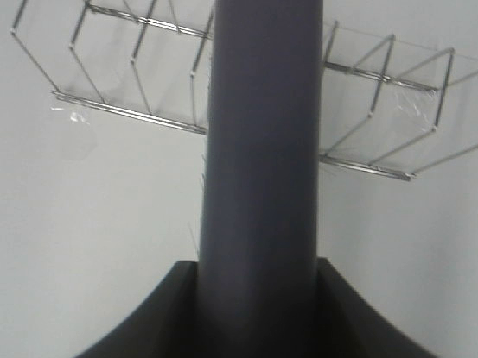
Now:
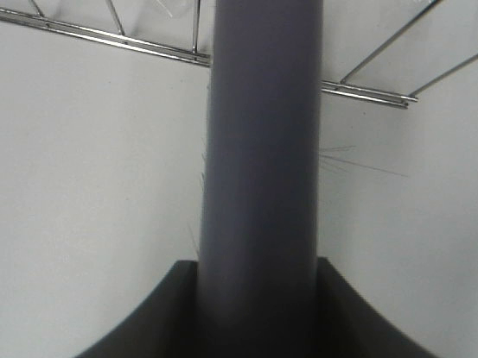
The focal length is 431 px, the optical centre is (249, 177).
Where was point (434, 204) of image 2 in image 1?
[426, 244]
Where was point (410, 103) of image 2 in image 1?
[411, 178]
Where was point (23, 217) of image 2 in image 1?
[172, 239]
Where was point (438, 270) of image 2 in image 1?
[429, 288]
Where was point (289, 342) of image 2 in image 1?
moved
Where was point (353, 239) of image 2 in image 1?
[373, 264]
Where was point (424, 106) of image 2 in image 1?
[421, 181]
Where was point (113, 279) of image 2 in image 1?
hidden
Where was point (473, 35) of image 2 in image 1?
[453, 137]
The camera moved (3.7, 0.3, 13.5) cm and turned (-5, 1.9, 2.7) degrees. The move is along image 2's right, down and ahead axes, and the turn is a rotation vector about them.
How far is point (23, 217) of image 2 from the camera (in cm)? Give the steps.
In image 1: (172, 239)
Lens distortion: small
Without the rotation = (172, 239) rotated by (5, -1.9, -2.7) degrees = (160, 205)
Parallax in x = 160 - 23 = 137 px
Pixels from centre = 160 - 249 = -89 px
Depth = (focal length · move right - pixels from centre · move ahead) / parallax = (431 · 3.7 - (-89) · 13.5) / 137 = (1594.7 - (-1201.5)) / 137 = 2796.2 / 137 = 20.4 cm
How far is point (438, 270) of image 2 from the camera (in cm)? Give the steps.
In image 1: (429, 288)
Lens distortion: small
Without the rotation = (429, 288) rotated by (5, -1.9, -2.7) degrees = (413, 240)
Parallax in y = 240 - 270 = -30 px
Pixels from centre = 240 - 177 = 63 px
Depth = (focal length · move down - pixels from centre · move ahead) / parallax = (431 · 0.3 - 63 · 13.5) / (-30) = (129.3 - 850.5) / (-30) = -721.2 / (-30) = 24.0 cm
